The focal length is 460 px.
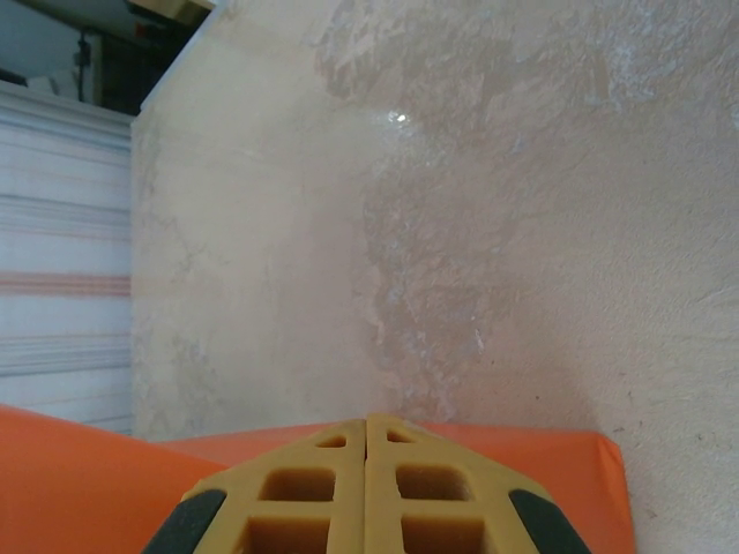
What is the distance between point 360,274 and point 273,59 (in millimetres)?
224

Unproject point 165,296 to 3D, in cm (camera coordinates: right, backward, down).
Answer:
(-24.3, -54.9, 2.6)

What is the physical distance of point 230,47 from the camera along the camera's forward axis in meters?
0.457

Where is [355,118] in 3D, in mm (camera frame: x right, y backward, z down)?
(-8, -310, -107)

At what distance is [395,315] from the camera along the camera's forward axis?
0.274 metres

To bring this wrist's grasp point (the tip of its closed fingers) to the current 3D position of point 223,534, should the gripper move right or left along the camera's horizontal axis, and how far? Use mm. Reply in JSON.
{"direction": "left", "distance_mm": 18}

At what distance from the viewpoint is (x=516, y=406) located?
21.5 cm

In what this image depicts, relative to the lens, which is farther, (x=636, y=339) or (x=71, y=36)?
(x=71, y=36)

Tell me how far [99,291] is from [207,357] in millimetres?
314

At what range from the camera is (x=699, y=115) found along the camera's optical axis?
168 millimetres

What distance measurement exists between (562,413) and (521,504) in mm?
156

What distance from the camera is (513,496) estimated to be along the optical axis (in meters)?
0.062

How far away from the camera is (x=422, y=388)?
257 millimetres

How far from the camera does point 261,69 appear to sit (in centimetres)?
40.7

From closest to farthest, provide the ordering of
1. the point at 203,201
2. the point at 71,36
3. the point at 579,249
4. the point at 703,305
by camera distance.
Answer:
1. the point at 703,305
2. the point at 579,249
3. the point at 203,201
4. the point at 71,36

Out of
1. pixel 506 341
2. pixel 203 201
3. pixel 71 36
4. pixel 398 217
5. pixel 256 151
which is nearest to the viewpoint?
pixel 506 341

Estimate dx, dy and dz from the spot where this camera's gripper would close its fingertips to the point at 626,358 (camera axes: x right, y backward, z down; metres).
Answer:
(0.104, -0.088, 0.000)

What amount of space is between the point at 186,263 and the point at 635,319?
1.478 feet

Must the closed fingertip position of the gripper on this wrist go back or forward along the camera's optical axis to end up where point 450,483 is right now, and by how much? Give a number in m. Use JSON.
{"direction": "back", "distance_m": 0.022}

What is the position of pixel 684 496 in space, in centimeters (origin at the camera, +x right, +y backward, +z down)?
(11.7, -16.6, 8.2)

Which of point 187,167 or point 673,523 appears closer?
point 673,523

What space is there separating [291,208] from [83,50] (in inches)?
118.35

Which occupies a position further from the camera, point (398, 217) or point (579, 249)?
point (398, 217)

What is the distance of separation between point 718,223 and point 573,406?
91 millimetres

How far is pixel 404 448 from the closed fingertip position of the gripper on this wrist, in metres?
0.019

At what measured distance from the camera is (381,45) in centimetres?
29.5

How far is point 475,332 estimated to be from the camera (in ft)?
0.767
